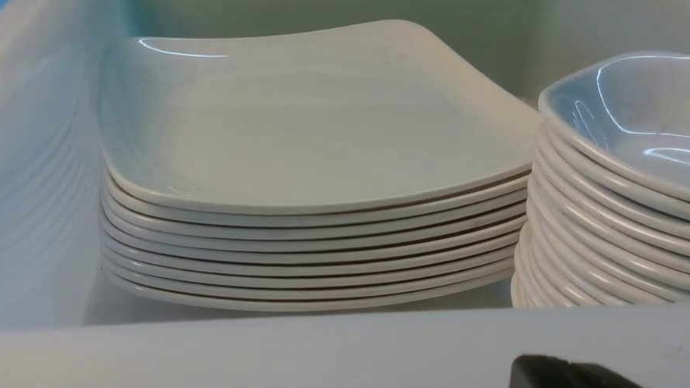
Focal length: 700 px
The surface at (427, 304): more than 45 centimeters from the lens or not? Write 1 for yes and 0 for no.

0

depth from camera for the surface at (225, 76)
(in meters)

approximately 0.468 meters

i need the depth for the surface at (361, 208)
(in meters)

approximately 0.315 meters

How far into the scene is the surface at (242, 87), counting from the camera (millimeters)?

approximately 456 millimeters

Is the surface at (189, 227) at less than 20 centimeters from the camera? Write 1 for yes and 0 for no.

0

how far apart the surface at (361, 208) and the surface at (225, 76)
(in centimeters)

approximately 19.5 centimeters

